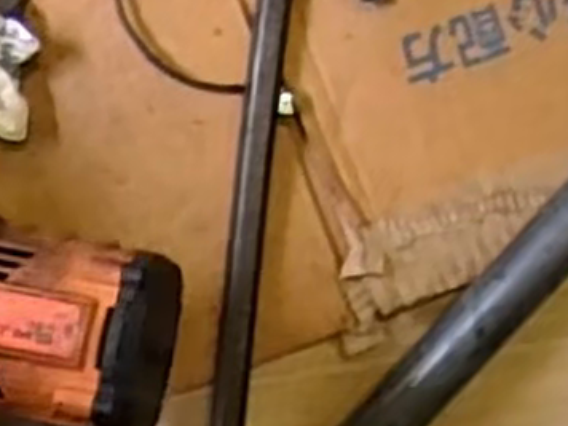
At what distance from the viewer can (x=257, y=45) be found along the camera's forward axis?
475mm

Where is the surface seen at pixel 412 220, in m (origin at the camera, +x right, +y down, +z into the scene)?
(0.051, 0.003, 0.487)

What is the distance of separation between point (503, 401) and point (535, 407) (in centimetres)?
1.4

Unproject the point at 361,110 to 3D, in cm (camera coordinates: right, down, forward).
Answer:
(3.0, -4.0, 48.7)

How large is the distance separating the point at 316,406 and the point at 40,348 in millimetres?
175

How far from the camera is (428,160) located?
0.488m

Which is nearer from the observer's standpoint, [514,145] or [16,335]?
[16,335]

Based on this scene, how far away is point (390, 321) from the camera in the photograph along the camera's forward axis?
1.617 feet

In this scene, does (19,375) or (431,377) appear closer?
(19,375)

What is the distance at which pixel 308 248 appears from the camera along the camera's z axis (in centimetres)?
48.9

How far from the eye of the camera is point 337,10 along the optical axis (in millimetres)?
485

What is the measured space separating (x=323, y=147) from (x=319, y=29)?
0.047 m

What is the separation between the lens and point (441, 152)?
0.488 metres

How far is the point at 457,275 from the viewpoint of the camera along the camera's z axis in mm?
488

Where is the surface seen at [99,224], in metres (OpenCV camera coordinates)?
(-0.074, 0.004, 0.486)

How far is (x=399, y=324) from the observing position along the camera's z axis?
50.3cm

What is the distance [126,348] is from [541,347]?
0.215 metres

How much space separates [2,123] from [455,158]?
179 millimetres

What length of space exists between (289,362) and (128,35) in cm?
14.8

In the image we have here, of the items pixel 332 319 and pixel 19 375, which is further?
pixel 332 319

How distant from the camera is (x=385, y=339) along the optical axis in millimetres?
500
